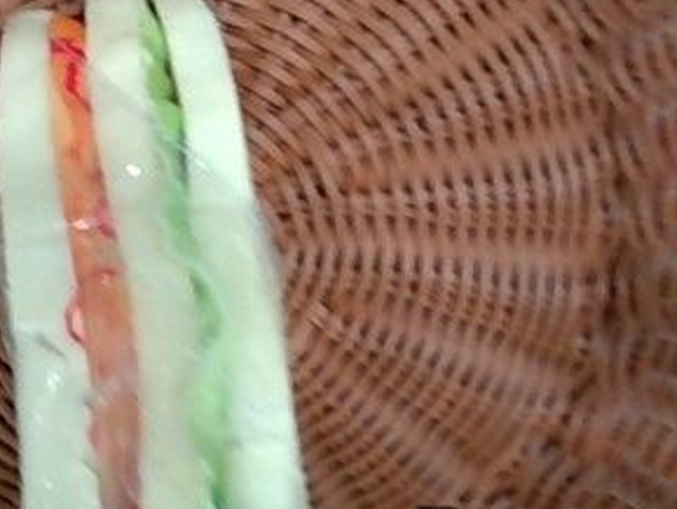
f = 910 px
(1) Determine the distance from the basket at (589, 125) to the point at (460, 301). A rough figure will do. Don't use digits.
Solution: Fifty-three millimetres
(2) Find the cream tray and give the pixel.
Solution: Not in view
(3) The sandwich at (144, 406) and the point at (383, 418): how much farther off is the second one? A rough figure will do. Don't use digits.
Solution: Ninety-six millimetres
